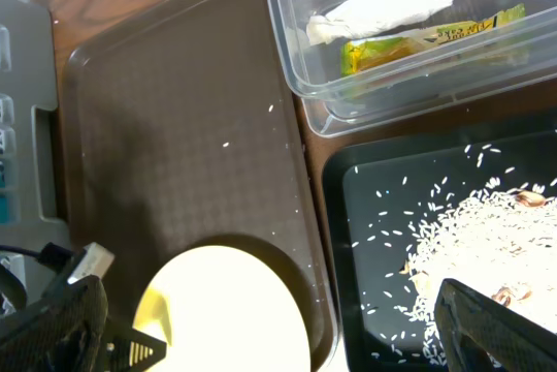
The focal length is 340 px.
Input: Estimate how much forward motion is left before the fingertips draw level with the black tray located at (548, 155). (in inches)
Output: 6.1
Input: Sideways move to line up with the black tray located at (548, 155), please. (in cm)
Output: right by 20.3
